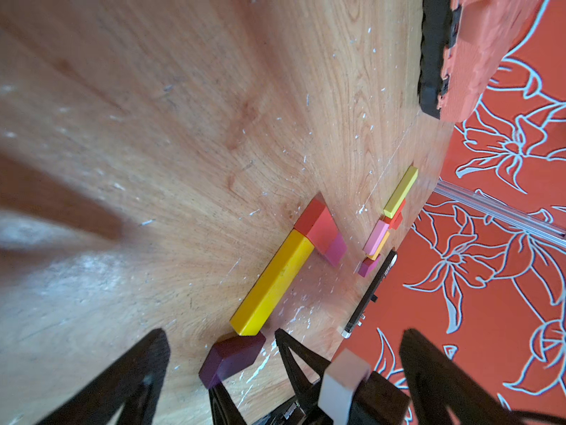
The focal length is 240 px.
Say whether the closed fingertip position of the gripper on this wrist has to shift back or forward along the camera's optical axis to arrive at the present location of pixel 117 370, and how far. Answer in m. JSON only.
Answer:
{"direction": "back", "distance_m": 0.024}

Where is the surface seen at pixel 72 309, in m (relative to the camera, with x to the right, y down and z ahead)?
(-0.086, 0.037, 0.098)

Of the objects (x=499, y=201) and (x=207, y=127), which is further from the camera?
(x=499, y=201)

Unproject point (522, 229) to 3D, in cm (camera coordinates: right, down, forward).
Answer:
(74.1, 4.8, 73.6)

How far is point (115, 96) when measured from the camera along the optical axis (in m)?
0.077

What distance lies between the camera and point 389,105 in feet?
0.787

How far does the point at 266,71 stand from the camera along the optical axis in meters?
0.115

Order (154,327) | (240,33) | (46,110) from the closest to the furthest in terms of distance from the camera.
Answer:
(46,110), (240,33), (154,327)

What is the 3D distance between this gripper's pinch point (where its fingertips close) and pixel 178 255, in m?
0.068

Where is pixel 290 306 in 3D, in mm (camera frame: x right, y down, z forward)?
(9, 103, 283)

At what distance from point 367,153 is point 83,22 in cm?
23.9

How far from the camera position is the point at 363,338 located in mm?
813

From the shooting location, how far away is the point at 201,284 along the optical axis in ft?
0.491

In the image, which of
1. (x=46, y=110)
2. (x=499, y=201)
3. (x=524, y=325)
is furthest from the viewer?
(x=499, y=201)

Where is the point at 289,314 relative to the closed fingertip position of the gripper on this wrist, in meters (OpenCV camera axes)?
(0.008, 0.068, 0.196)

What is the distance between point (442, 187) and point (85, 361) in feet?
3.286

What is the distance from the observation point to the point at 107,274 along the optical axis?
0.102 metres

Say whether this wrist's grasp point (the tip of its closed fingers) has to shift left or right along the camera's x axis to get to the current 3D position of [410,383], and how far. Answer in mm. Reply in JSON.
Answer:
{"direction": "right", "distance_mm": 46}

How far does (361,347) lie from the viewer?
80.9 cm

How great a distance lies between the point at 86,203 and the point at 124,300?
5.2 centimetres

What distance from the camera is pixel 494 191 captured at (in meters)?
0.728

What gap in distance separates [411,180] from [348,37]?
326 mm

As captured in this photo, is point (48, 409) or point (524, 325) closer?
point (48, 409)

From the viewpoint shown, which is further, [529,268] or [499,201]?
[499,201]

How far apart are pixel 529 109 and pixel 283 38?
62.8 cm

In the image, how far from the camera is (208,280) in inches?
6.06

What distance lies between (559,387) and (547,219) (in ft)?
1.343
